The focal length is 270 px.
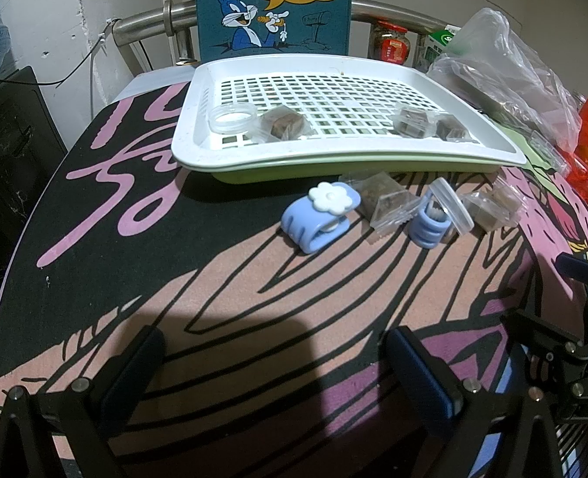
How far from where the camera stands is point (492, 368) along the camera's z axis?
0.100 meters

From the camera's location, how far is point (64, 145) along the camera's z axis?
12.70 inches

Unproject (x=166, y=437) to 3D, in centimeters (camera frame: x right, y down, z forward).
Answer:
(-5.1, 8.1, 7.8)

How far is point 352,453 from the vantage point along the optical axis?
0.080 m

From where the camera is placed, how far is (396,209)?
0.145 metres

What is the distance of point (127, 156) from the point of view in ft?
0.644

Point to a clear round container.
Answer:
(233, 117)

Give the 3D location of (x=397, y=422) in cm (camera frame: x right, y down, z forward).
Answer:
(4.6, 7.7, 8.8)

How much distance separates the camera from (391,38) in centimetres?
40.6

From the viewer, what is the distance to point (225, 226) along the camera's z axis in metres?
0.151

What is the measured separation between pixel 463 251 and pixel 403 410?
0.107 metres

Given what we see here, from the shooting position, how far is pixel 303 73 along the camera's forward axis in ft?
1.017

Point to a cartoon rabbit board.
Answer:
(274, 3)

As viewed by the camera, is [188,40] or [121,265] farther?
[188,40]

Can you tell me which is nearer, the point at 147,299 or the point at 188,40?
the point at 147,299

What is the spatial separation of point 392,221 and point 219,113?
16.5 centimetres

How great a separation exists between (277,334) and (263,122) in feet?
0.468

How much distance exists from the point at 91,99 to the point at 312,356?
0.493m

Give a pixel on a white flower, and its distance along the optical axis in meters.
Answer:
(329, 198), 0.134 meters

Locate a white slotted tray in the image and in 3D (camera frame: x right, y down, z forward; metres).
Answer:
(366,154), at (0.042, -0.049, 0.147)
